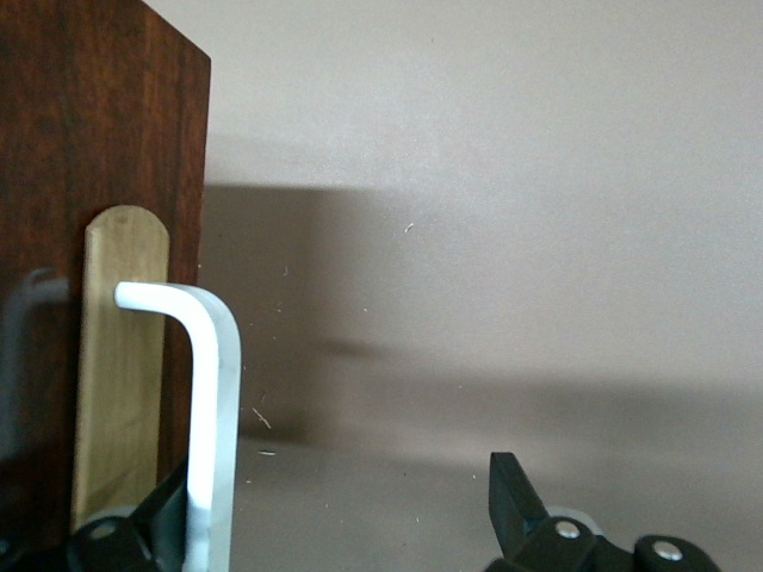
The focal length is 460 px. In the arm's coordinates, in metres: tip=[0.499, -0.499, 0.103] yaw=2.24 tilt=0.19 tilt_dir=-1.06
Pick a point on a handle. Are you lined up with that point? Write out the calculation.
Handle: pixel (208, 321)
Spot straight below the gripper: (403, 384)
Offset right in the picture ≈ -0.027 m
Offset up in the picture ≈ 0.057 m
Picture right, in the arm's axes = (cos(yaw), sin(yaw)) = (cos(2.24), sin(2.24)) = (-0.620, 0.784)
Picture up, in the arm's axes = (-sin(yaw), cos(yaw)) = (-0.784, -0.620)
Move = offset right × picture right + offset up × picture up = -0.027 × (-0.620, 0.784) + 0.057 × (-0.784, -0.620) = (-0.028, -0.057) m
New position = tip + move = (0.499, -0.499) + (-0.028, -0.057) = (0.471, -0.556) m
Distance to move = √((-0.028)² + (-0.057)²) = 0.064 m
Lined up (within 0.02 m)? 0.064 ≥ 0.02, so no
